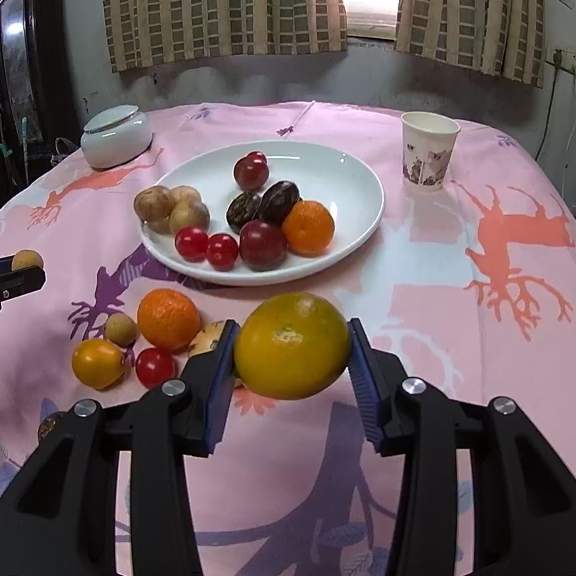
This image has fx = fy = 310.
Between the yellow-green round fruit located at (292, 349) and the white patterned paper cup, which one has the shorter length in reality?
The yellow-green round fruit.
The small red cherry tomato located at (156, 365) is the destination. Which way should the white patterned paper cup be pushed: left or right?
Left.
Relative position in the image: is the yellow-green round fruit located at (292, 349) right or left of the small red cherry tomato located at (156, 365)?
Right.
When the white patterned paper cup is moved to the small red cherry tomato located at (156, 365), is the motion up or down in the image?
Down.
